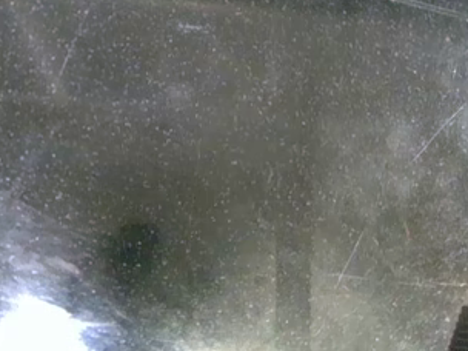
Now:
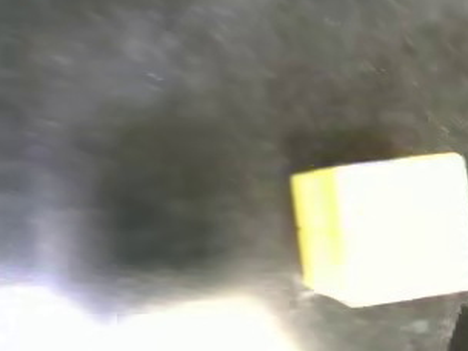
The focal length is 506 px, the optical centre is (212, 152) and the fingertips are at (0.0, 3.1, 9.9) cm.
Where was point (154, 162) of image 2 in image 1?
[406, 243]
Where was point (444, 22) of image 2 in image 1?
out of view
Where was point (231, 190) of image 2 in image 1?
[464, 277]
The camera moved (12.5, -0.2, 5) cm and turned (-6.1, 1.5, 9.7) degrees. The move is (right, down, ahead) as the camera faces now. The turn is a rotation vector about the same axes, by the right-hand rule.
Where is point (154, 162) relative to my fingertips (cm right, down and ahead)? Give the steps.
In image 1: (406, 243)
Lens distortion: small
Without the rotation = (406, 243) rotated by (6.1, -1.5, -9.7) degrees = (397, 156)
Shift in x = 397 - 154 = 243 px
Pixels from centre = 397 - 212 = 185 px
Depth = (focal length × move right - pixels from centre × move ahead) / shift = (506 × 12.5 - 185 × 5) / 243 = (6325 - 925) / 243 = 5400 / 243 = 22.2 cm
Right of the camera = (x - centre x) × depth / focal length = (154 - 212) × 22.2 / 506 = -2.5 cm
Down from the camera = (y - centre y) × depth / focal length = (162 - 152) × 22.2 / 506 = 0.4 cm
Offset = (right, down, depth) - fingertips = (-2.5, 0.4, 22.2) - (0.0, 3.1, 9.9) = (-2.5, -2.7, 12.3) cm
Would closing now pinch that exact spot? no
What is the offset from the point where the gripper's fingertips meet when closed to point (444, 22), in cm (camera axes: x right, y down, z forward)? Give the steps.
In image 1: out of view, so can't triangulate
Depth by eye ≈ 25.2 cm
Right of the camera = (x - centre x) × depth / focal length = (444 - 212) × 25.2 / 506 = 11.6 cm
Down from the camera = (y - centre y) × depth / focal length = (22 - 152) × 25.2 / 506 = -6.5 cm
Offset = (right, down, depth) - fingertips = (11.6, -6.5, 25.2) - (0.0, 3.1, 9.9) = (11.6, -9.6, 15.3) cm
Would closing now pinch that exact spot? no
